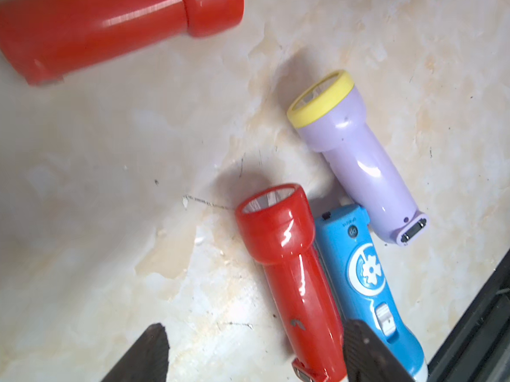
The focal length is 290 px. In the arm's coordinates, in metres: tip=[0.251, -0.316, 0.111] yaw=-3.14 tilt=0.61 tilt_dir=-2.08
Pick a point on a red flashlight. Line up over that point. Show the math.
Red flashlight: at (274, 217)
Where the gripper would land: (205, 271)
Error right in the picture ≈ 0.032 m
Error up in the picture ≈ 0.035 m
Picture right, in the arm's axes = (cos(yaw), sin(yaw)) = (cos(-3.14), sin(-3.14)) = (-1.000, -0.002)
Picture up, in the arm's axes = (-sin(yaw), cos(yaw)) = (0.002, -1.000)
Move = error right × picture right + error up × picture up = 0.032 × (-1.000, -0.002) + 0.035 × (0.002, -1.000) = (-0.032, -0.035) m
New position = tip + move = (0.251, -0.316) + (-0.032, -0.035) = (0.219, -0.351) m
Length of the move = √((-0.032)² + (-0.035)²) = 0.047 m
Lined up to begin with (within 0.02 m)? 0.047 ≥ 0.02, so no
